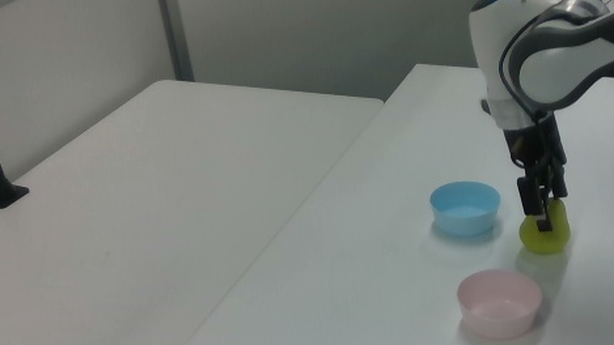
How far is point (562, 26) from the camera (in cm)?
95.1
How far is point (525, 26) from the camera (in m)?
1.03
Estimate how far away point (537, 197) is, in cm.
113.3
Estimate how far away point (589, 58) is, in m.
0.93
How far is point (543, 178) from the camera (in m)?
1.16
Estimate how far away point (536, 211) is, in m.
1.15
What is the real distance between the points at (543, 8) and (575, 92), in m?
0.14
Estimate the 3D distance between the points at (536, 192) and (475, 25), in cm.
24.6
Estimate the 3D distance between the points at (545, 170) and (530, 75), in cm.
23.1
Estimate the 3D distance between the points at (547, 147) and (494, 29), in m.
0.19
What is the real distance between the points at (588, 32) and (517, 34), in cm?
14.0
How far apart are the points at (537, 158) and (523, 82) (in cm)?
18.7
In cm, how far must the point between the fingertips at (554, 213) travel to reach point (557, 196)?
4.5
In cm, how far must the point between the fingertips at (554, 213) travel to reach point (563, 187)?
4.8
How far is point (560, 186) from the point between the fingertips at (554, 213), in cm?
4.9
